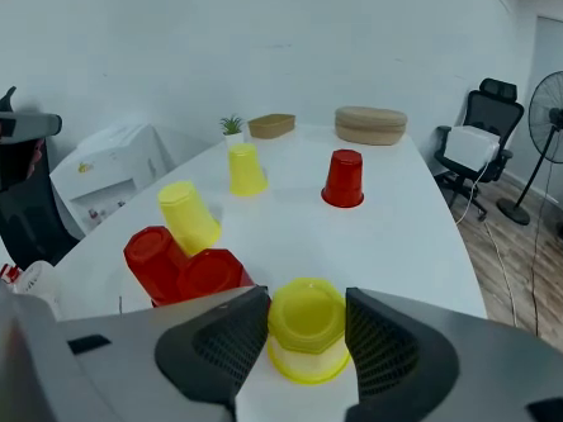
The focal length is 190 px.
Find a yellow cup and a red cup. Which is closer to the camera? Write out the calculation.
Yellow cup: pixel (247, 179), depth ≈ 32.1 cm
Red cup: pixel (342, 188), depth ≈ 29.2 cm
Comparison: 29.2 < 32.1
Answer: red cup
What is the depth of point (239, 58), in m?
0.637
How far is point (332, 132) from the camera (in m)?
0.646
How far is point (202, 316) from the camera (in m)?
0.056
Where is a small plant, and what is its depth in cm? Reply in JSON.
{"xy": [232, 126], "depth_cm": 49.6}
